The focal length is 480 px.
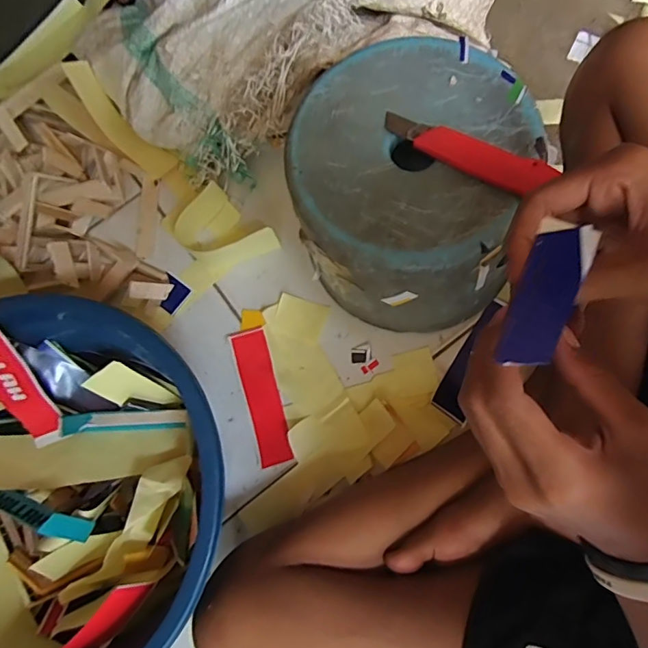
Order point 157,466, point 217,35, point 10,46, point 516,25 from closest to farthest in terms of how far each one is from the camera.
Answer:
point 157,466 < point 217,35 < point 10,46 < point 516,25

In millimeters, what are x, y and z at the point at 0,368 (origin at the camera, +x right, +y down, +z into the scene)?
(-304, 44, 493)

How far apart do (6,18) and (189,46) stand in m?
0.287

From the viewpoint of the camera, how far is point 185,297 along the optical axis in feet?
1.966

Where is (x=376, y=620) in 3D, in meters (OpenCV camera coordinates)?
(0.044, 0.246, 0.380)

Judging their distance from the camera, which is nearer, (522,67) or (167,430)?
(167,430)

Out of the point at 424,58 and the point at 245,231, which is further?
the point at 245,231

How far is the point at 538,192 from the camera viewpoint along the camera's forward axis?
0.794ft

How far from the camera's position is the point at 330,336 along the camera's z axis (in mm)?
555

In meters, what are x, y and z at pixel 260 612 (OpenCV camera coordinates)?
(-0.050, 0.235, 0.384)

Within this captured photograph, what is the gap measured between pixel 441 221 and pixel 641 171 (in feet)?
0.612

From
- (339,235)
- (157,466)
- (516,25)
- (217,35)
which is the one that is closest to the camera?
(339,235)

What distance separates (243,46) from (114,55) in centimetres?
15.4

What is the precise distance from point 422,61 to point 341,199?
150 mm

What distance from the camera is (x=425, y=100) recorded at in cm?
43.1

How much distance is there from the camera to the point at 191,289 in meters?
0.601

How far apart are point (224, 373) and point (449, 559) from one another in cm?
31.3

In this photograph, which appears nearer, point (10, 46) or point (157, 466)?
point (157, 466)

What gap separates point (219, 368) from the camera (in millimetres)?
564

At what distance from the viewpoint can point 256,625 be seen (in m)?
0.380

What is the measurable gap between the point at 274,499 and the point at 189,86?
470 millimetres

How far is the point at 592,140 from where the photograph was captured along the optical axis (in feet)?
1.474

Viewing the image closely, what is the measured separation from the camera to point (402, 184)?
41.5 cm
